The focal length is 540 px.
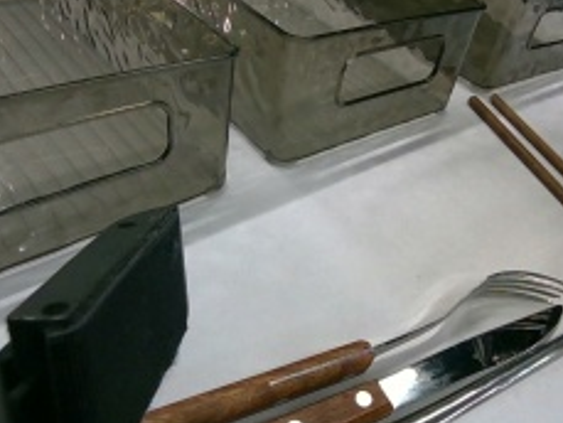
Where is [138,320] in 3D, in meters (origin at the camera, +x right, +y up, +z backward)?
(-0.021, -0.016, -0.082)

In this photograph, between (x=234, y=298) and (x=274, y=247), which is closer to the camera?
(x=234, y=298)

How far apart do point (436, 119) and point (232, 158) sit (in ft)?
0.487

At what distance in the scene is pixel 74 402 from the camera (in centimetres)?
6.8

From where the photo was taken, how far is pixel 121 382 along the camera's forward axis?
0.251 feet

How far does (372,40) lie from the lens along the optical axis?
10.66 inches

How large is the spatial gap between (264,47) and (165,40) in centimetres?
5.3

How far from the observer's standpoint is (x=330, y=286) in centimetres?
23.8

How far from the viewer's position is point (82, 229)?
235 millimetres

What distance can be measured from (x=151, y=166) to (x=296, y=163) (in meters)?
0.090

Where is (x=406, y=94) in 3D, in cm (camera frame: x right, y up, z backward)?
(7.8, 7.2, -32.2)

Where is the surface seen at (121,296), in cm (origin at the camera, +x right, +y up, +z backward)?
(-2.1, -1.1, -7.6)

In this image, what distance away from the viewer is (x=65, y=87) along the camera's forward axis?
0.625 ft

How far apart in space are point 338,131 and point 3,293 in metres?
0.180

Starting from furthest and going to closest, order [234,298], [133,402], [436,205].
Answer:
[436,205]
[234,298]
[133,402]

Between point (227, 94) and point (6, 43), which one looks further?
point (6, 43)

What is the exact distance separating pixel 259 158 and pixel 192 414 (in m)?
0.156

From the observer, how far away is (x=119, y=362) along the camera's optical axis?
0.248 feet

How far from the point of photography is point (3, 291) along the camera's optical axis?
0.219 meters

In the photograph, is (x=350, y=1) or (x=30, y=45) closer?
(x=30, y=45)

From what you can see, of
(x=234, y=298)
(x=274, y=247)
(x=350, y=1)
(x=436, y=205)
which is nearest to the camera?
(x=234, y=298)

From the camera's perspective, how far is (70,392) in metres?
0.067

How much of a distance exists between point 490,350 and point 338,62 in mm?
154
